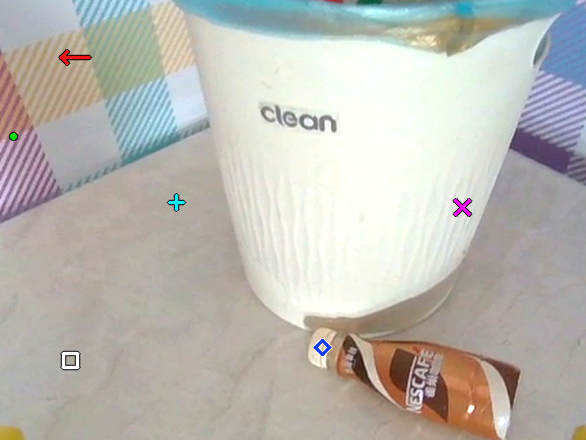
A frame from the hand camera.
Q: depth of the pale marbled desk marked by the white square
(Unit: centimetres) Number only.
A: 46.8
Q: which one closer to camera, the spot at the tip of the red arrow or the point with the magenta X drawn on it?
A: point with the magenta X drawn on it
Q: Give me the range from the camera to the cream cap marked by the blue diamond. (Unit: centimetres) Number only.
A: 43.8
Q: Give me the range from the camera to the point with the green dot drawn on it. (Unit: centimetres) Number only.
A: 60.3
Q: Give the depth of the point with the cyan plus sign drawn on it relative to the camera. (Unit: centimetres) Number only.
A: 63.0
